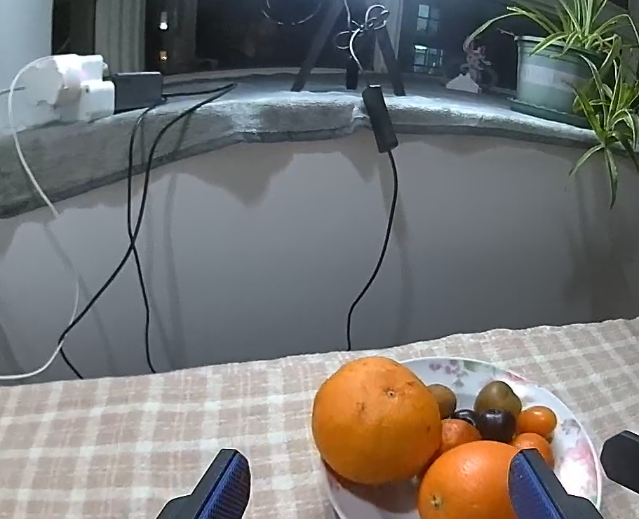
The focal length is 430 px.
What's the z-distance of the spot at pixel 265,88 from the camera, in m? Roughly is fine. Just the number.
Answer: 0.51
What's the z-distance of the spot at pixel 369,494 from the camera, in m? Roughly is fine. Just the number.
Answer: 0.22
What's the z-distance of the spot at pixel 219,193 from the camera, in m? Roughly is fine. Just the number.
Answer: 0.44
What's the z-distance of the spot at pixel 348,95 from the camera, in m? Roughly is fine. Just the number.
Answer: 0.44
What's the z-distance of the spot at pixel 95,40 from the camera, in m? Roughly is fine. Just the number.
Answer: 0.90
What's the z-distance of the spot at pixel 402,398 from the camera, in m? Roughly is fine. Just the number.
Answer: 0.21
